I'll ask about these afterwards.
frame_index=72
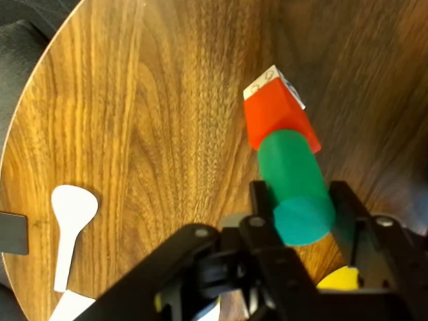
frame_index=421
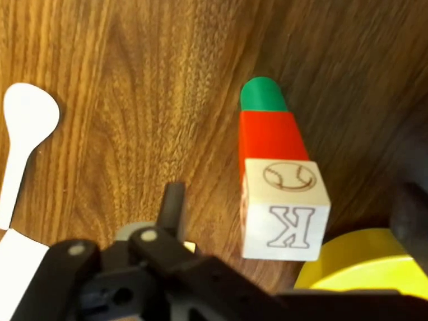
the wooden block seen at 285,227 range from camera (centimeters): 15.3
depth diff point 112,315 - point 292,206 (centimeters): -3.4
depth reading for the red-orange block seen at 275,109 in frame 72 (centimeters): 20.9
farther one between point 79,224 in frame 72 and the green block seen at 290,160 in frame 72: point 79,224 in frame 72
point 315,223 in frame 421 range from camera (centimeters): 15.2
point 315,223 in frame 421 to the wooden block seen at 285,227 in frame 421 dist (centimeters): 1.1
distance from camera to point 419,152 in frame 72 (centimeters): 30.8
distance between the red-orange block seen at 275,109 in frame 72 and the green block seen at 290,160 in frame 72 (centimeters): 4.7
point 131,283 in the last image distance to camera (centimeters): 11.4
